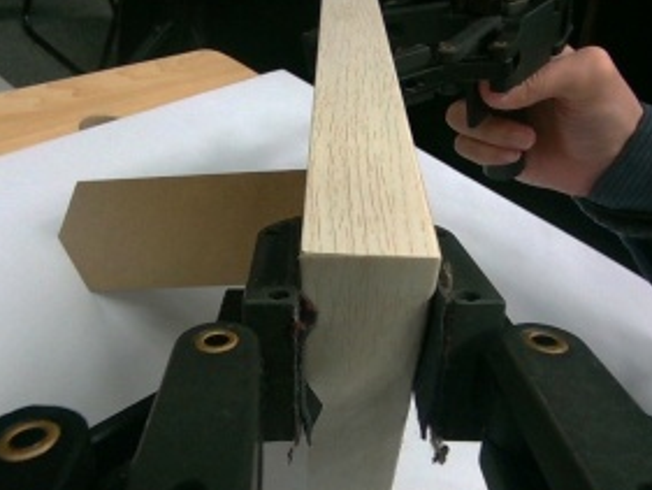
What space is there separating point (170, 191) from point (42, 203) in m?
0.116

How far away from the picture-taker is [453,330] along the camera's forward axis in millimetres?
77

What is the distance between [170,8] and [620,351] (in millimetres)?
1515

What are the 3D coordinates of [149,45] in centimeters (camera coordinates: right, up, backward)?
(-54.4, 61.4, -152.5)

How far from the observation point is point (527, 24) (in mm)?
240

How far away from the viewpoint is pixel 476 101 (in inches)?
11.03

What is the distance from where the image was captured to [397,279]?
0.263ft

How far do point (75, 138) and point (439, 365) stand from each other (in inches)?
14.71

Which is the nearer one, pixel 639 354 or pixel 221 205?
pixel 221 205

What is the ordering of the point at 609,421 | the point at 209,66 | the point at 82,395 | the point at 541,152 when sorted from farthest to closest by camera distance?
1. the point at 209,66
2. the point at 541,152
3. the point at 82,395
4. the point at 609,421

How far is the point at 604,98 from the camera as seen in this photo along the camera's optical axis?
10.72 inches

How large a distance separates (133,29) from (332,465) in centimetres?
167.3

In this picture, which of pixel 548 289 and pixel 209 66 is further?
pixel 209 66

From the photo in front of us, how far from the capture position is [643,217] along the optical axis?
12.22 inches

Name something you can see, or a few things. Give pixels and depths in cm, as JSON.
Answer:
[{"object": "brown cardboard stand", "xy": [170, 231], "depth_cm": 25.8}]

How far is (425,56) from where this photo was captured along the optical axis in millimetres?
248

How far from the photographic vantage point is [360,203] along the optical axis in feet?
0.293

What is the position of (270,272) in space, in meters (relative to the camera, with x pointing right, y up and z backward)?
(-0.010, -0.005, -0.086)
